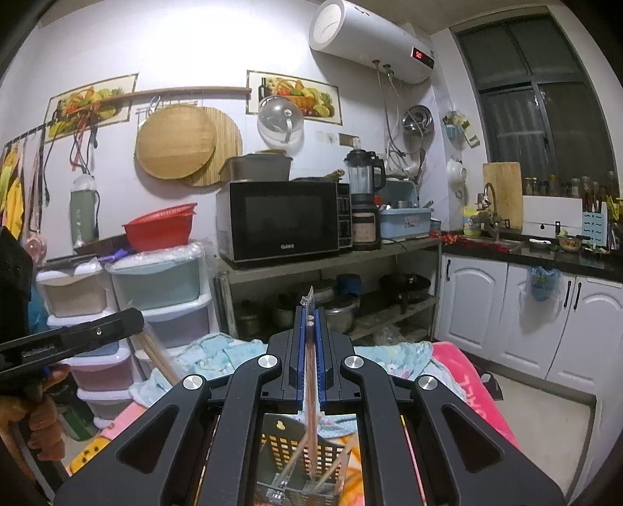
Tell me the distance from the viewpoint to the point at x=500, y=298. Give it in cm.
That's 93.8 cm.
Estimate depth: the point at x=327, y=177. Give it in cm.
89.6 cm from the camera.
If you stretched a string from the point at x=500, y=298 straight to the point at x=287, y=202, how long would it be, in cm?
It comes to 115.4 cm.
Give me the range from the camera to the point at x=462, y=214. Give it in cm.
It's 152.4 cm away.
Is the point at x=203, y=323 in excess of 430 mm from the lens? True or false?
True.
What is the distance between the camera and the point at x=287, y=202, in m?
0.780 m.
